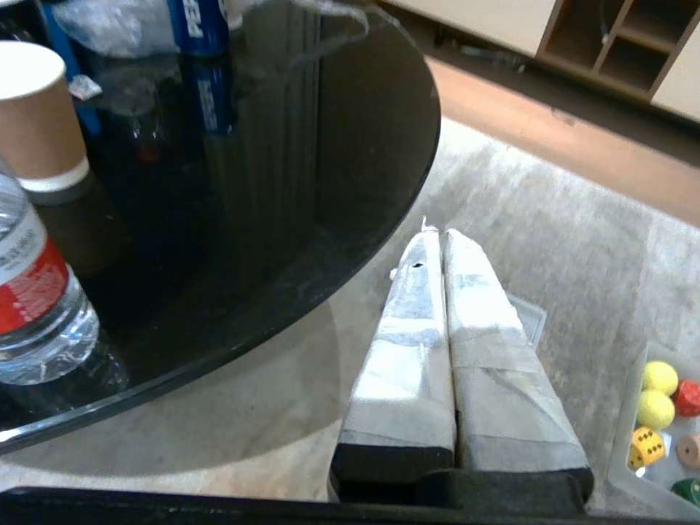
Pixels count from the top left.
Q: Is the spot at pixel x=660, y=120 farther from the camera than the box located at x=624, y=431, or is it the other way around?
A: spot at pixel x=660, y=120
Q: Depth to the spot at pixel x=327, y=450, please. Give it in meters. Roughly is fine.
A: 0.73
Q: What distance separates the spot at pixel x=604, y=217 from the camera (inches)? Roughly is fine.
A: 45
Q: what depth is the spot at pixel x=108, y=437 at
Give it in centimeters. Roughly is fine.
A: 72
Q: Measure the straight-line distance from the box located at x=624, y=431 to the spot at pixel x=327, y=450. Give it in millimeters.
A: 492
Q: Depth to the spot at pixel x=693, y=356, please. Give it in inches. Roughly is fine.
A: 35
